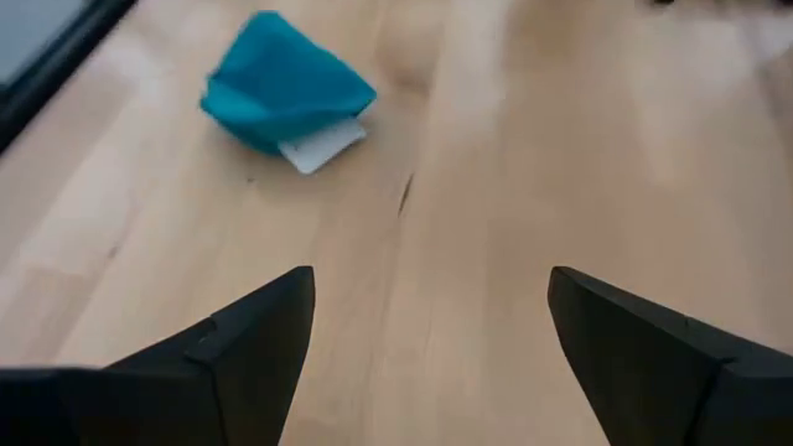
How far are the fingers' ends from the blue garment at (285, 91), in cm?
Roughly 17.2 cm
